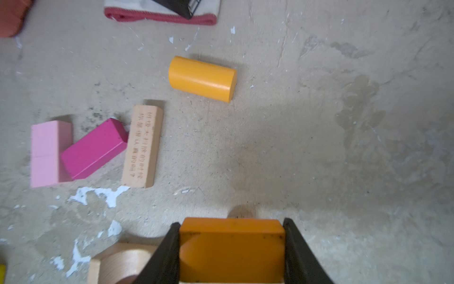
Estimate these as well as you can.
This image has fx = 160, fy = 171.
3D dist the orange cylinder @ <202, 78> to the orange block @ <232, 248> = 126mm.
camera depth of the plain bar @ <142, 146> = 155mm.
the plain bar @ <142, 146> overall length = 75mm.
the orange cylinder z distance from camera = 147mm.
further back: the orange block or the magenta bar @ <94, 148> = The magenta bar.
